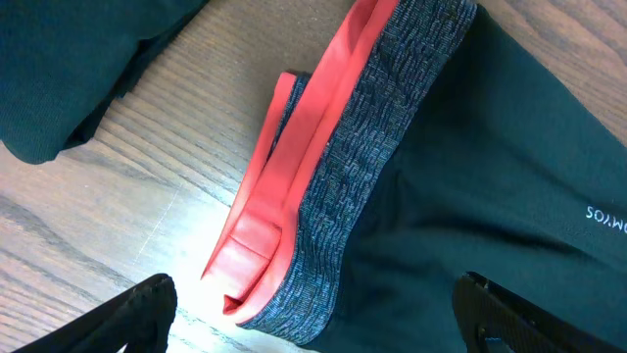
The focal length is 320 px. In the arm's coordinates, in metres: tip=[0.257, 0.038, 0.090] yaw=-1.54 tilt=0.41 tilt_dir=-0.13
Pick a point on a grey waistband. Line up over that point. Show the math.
Grey waistband: at (441, 15)
Going straight down, the gripper lands at: (302, 222)
Error right in the picture ≈ 0.074 m
Error up in the picture ≈ 0.118 m
Picture right, in the arm's axes = (cos(yaw), sin(yaw)) = (cos(-1.54), sin(-1.54)) = (0.031, -1.000)
Picture up, in the arm's axes = (-sin(yaw), cos(yaw)) = (1.000, 0.031)
Move = error right × picture right + error up × picture up = 0.074 × (0.031, -1.000) + 0.118 × (1.000, 0.031) = (0.120, -0.070) m
Target = tip + move = (0.257, 0.038) + (0.120, -0.070) = (0.377, -0.032) m
Length of the move = √(0.120² + (-0.070)²) = 0.139 m
Lined up to begin with (within 0.02 m)? 0.139 ≥ 0.02, so no
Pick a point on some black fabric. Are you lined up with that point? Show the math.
Black fabric: at (81, 45)
Going straight down, the gripper lands at: (302, 222)
Error right in the picture ≈ -0.104 m
Error up in the picture ≈ 0.090 m
Picture right, in the arm's axes = (cos(yaw), sin(yaw)) = (cos(-1.54), sin(-1.54)) = (0.031, -1.000)
Picture up, in the arm's axes = (-sin(yaw), cos(yaw)) = (1.000, 0.031)
Move = error right × picture right + error up × picture up = -0.104 × (0.031, -1.000) + 0.090 × (1.000, 0.031) = (0.087, 0.107) m
Target = tip + move = (0.257, 0.038) + (0.087, 0.107) = (0.344, 0.145) m
Length of the move = √(0.087² + 0.107²) = 0.138 m
Lined up (within 0.02 m)? 0.138 ≥ 0.02, so no
